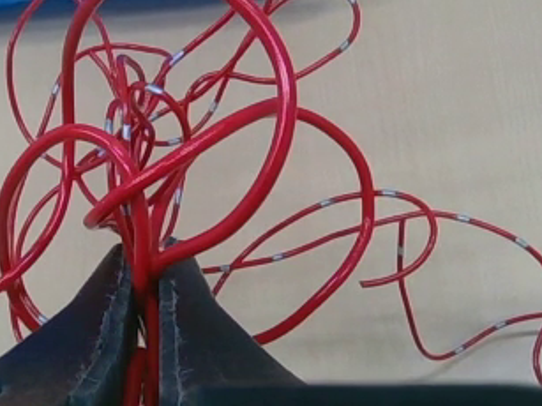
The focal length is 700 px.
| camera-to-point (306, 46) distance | 29.2 cm. |
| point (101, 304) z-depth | 10.5 cm. |
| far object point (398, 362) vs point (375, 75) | Point (375, 75). |
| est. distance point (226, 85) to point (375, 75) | 6.0 cm. |
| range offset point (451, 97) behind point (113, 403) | 19.4 cm. |
